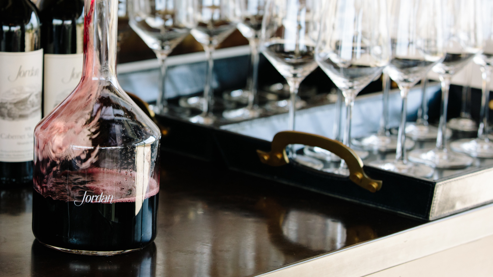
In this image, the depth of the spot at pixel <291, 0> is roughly five feet.
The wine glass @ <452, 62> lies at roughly five feet from the camera.
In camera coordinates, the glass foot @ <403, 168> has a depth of four feet.
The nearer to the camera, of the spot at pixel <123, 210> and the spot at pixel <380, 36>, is the spot at pixel <123, 210>.
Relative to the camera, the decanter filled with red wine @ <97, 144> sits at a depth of three feet.
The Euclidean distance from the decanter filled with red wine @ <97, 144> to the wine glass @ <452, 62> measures two feet.
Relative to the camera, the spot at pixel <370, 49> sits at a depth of four feet.
